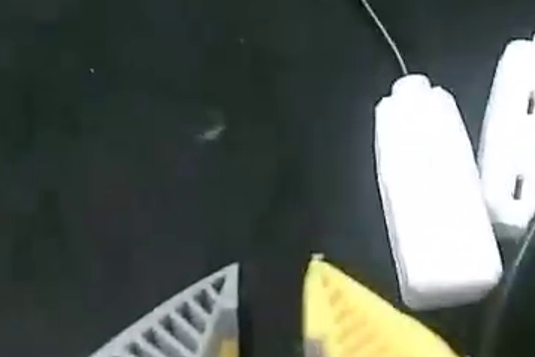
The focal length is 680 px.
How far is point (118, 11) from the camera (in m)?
0.20
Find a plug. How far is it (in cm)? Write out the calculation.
Pixel: (441, 236)
Endpoints: (406, 76), (456, 303)
Size in the image = sqrt((456 - 406)^2 + (303 - 76)^2) = 232 px
Actual size ≈ 5.4 cm
Distance from the camera = focal length * actual size / size in the image = 680 * 5.4 / 232 = 15.8 cm
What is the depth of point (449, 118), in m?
0.15
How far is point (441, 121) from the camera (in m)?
0.15
